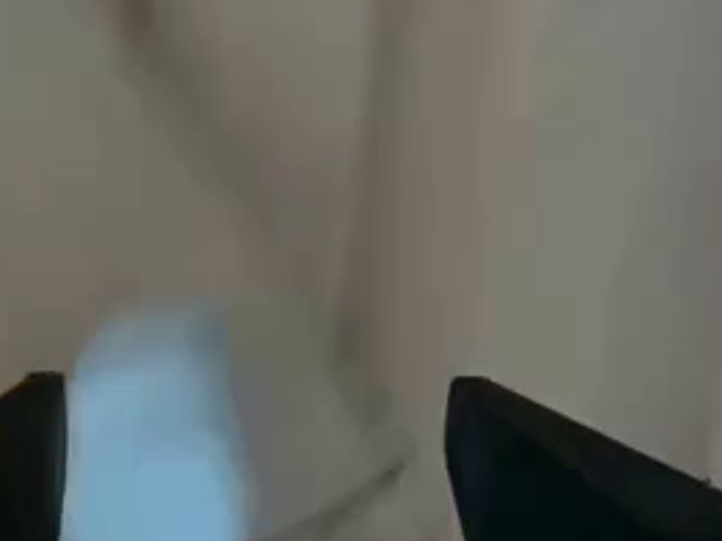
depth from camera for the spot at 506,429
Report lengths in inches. 3.7 in
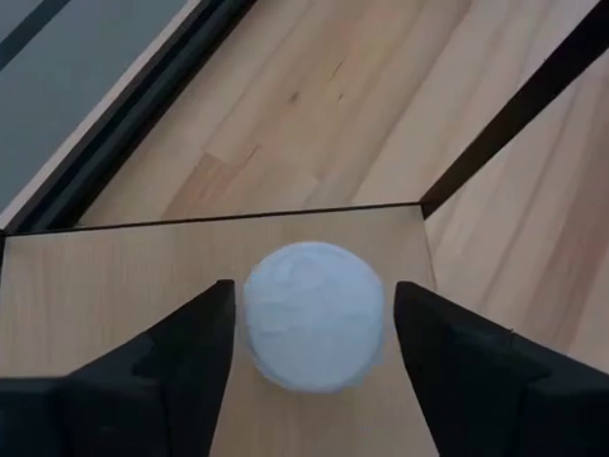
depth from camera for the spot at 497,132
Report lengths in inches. 5.2 in
